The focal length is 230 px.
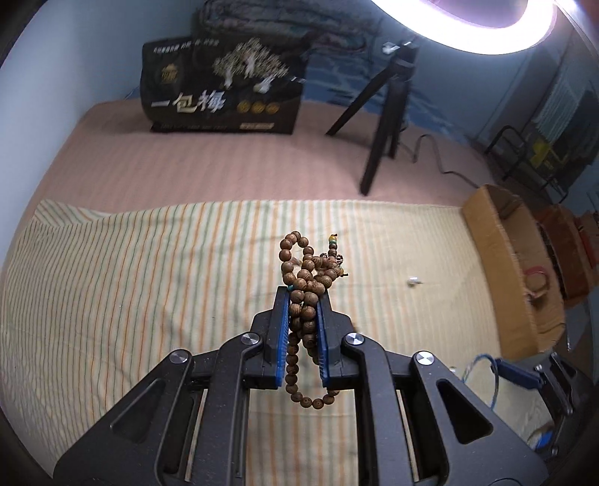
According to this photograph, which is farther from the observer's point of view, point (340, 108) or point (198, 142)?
point (340, 108)

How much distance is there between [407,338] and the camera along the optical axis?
190mm

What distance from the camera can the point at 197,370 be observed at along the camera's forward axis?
2.61 inches

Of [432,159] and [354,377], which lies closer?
[354,377]

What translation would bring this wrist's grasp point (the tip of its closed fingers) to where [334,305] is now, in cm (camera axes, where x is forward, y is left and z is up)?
(6.7, -3.1, -2.8)

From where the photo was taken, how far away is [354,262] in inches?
8.88

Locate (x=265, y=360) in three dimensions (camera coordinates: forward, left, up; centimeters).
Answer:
(7.3, 1.2, -4.4)

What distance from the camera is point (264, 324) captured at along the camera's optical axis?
9.4 cm

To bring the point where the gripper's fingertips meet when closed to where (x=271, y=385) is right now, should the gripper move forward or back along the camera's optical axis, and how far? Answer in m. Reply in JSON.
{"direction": "back", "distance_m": 0.064}

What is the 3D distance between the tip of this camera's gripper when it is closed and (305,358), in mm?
76

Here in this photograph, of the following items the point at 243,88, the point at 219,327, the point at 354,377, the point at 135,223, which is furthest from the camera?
the point at 243,88

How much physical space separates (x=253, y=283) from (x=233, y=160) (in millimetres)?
165

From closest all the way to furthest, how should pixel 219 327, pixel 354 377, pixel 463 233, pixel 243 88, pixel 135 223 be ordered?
pixel 354 377 → pixel 219 327 → pixel 135 223 → pixel 243 88 → pixel 463 233

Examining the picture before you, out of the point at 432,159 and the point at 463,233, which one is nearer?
the point at 463,233

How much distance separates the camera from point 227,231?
21.8cm

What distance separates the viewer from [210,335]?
16.5 centimetres

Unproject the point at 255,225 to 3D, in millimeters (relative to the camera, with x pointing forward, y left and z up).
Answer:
(227, 44, 11)

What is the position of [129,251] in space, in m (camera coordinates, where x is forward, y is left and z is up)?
(0.184, 0.169, -0.015)

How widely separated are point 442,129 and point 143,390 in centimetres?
77.0

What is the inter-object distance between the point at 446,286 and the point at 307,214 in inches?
7.31

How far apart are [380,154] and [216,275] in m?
0.234

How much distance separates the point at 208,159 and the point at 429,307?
316 millimetres

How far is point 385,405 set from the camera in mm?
47

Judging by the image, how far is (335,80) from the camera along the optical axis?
21.97 inches

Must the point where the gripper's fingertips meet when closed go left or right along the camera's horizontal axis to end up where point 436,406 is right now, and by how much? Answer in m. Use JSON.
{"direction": "right", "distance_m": 0.039}

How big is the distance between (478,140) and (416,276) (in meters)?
2.203

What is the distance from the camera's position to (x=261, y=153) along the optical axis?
0.960ft
